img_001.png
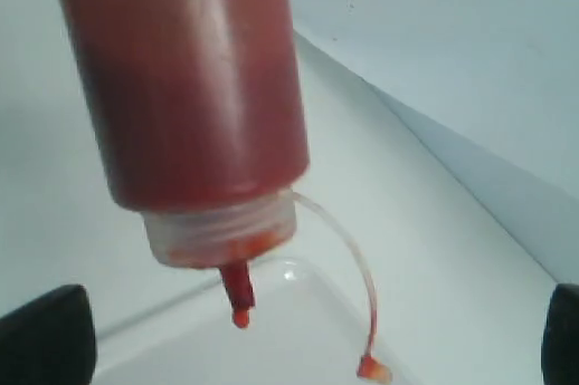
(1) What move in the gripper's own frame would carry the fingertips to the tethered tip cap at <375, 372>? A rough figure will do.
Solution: To get to the tethered tip cap at <375, 372>: 47 millimetres right, 176 millimetres down and 221 millimetres forward.
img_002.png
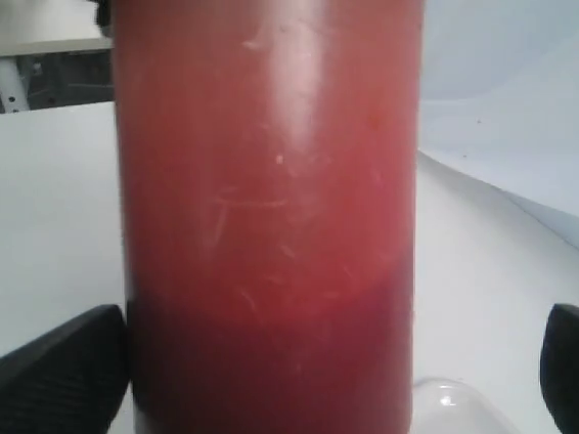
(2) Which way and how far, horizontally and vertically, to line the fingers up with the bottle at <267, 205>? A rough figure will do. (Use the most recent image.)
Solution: The offset is 12 millimetres left and 46 millimetres up.
